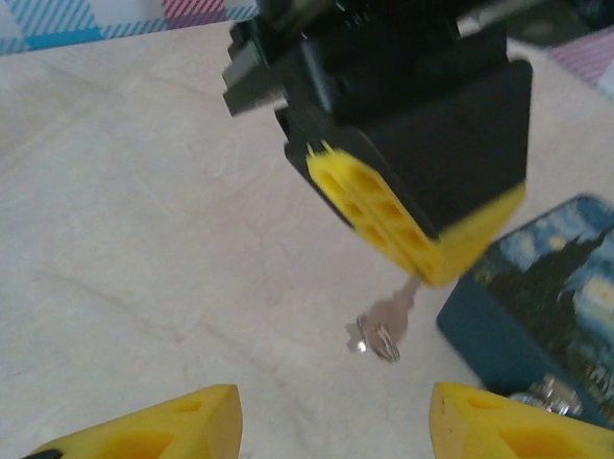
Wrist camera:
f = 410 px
Q: How far apart sideways are the gripper tips and the key at (393, 310), and in what direction? [centimetres]
A: right: 1.9
